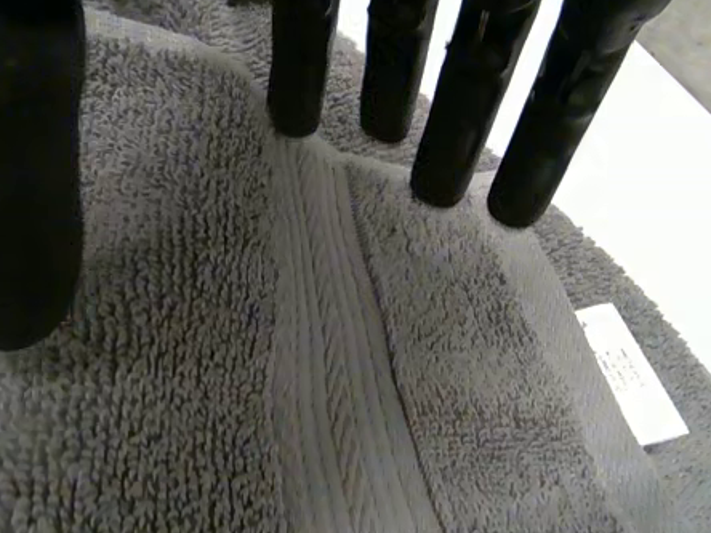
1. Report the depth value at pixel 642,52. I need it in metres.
0.64 m
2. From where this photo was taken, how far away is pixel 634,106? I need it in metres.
0.53 m
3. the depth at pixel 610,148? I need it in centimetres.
45 cm
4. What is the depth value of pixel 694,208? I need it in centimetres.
44 cm
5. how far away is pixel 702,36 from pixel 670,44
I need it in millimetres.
29 mm
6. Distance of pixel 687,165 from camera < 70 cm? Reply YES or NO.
YES
